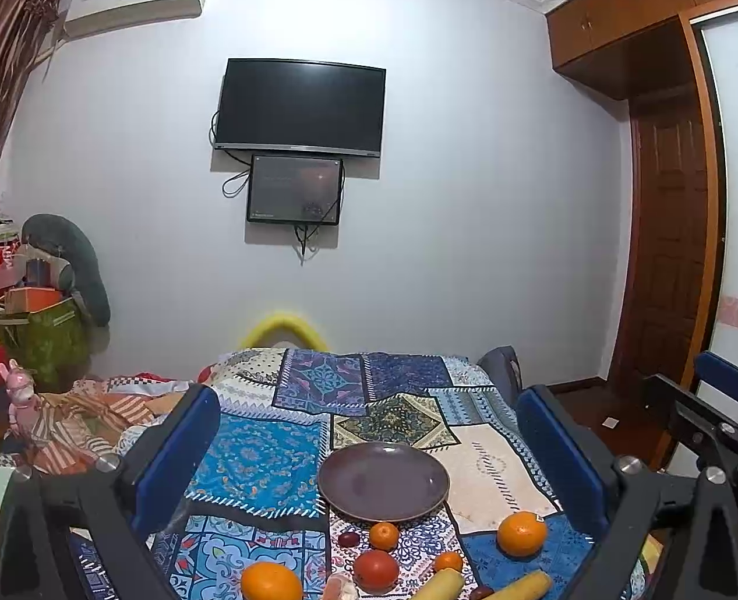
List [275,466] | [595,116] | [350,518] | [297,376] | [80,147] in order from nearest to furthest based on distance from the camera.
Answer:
[350,518] → [275,466] → [297,376] → [80,147] → [595,116]

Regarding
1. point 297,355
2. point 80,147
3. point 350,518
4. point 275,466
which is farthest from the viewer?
point 80,147

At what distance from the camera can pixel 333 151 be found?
1.430m

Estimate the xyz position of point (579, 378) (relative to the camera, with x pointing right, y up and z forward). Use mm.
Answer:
(1431, -552, 2107)

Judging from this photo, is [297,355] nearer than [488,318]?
Yes

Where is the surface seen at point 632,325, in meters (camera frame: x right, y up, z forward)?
(1.690, -0.182, 1.850)

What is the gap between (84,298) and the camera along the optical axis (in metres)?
1.253

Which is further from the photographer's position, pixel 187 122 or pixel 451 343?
pixel 451 343

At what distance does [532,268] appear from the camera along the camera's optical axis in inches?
71.88

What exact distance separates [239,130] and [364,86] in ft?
1.917

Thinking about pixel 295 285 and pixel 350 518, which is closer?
pixel 350 518

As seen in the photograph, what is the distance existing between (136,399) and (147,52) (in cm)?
159.3

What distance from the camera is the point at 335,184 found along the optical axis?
145.6cm

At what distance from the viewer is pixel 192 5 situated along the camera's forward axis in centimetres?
111.9

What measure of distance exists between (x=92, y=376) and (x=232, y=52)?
5.792 feet

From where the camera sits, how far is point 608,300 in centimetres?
202.0

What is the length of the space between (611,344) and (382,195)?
183.2 centimetres

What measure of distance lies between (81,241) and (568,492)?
1.783 m

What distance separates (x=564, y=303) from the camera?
6.328 feet

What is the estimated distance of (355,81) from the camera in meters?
1.383

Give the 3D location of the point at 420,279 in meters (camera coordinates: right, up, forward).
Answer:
(0.248, 0.096, 1.702)

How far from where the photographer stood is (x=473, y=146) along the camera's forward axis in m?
1.619

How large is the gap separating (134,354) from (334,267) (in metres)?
1.090
